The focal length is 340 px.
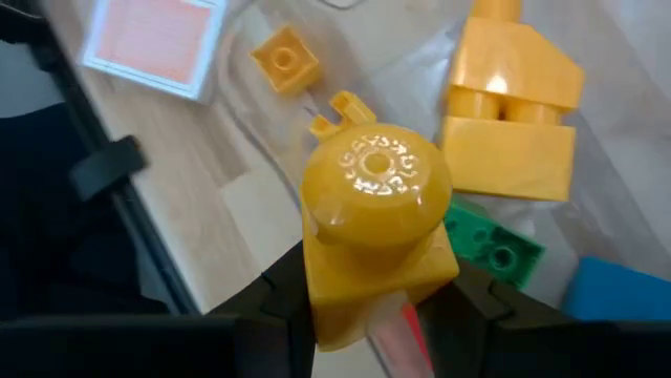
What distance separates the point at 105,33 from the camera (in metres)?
0.23

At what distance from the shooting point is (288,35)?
0.21m

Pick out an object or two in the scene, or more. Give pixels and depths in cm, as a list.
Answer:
- round knob (376, 225): 6.0 cm

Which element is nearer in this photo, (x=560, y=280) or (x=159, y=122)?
(x=560, y=280)

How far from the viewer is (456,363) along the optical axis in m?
0.07

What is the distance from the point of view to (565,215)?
203 mm

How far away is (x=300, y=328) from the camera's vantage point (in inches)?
2.65

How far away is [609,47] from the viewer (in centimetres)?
20.0

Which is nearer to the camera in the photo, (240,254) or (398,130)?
(398,130)

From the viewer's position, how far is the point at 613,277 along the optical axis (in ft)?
0.56

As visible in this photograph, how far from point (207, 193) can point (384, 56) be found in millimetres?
151

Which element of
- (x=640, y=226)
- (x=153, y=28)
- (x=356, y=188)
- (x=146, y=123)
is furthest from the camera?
(x=146, y=123)

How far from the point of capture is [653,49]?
19.6 centimetres

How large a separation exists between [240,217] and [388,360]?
0.14 m

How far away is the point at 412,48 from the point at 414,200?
0.18 metres

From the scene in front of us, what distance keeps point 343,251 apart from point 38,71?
0.31 m

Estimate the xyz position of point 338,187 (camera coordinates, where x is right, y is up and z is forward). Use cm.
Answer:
(0.1, 0.0, 6.2)

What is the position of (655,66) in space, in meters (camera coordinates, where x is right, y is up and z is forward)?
(0.186, 0.071, 0.196)
